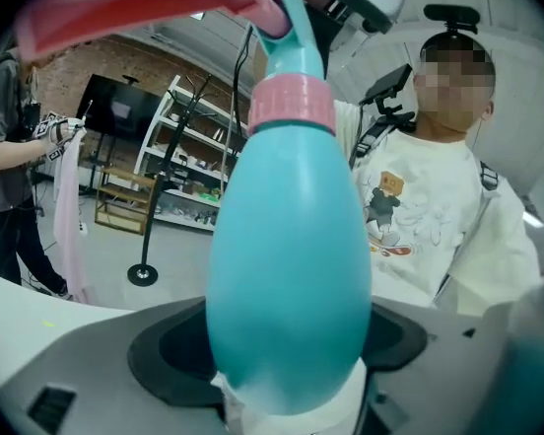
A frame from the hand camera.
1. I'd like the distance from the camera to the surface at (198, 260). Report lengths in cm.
Roughly 177.9 centimetres.
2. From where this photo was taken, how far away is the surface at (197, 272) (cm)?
Roughly 158.9 centimetres.
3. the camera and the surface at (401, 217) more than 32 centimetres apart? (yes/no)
No.
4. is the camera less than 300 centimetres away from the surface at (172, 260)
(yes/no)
Yes.
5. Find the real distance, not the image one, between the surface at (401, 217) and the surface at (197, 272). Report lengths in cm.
Roughly 188.2 centimetres.
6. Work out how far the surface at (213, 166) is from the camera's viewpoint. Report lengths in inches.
Roughly 87.3 inches.
